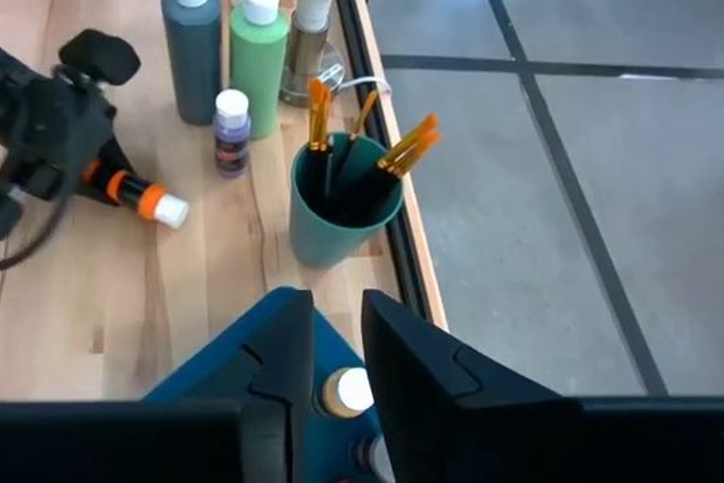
- the small purple bottle at (229, 133) left-right relation to gripper: Left
- the teal cup at (341, 201) or the green bottle at (256, 67) closer to end-of-arm tool: The teal cup
- wrist-cam fingertip alignment to the grey bottle at (189, 61): 11 cm left, 7 cm up
- depth reading for the small purple bottle at (229, 133): 38 cm
